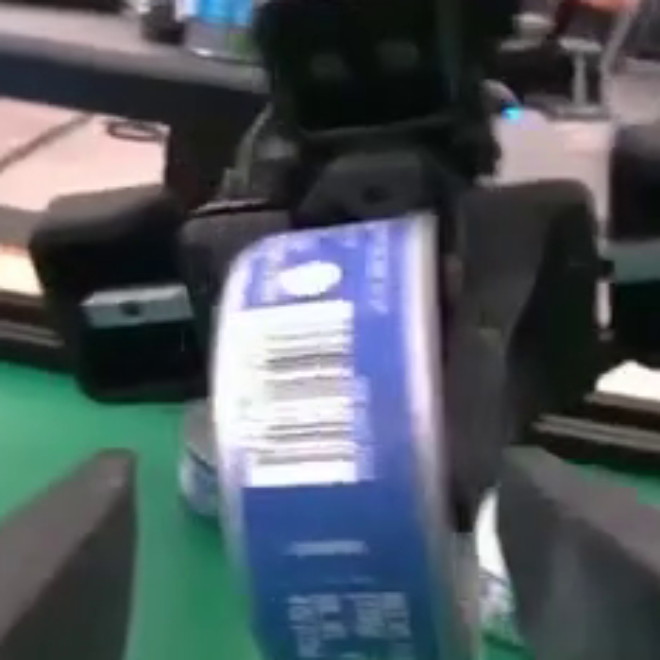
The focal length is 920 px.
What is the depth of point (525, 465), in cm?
10.0
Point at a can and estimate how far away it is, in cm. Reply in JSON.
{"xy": [344, 446], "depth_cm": 13.6}
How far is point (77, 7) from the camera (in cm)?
104.1
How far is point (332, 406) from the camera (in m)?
0.14
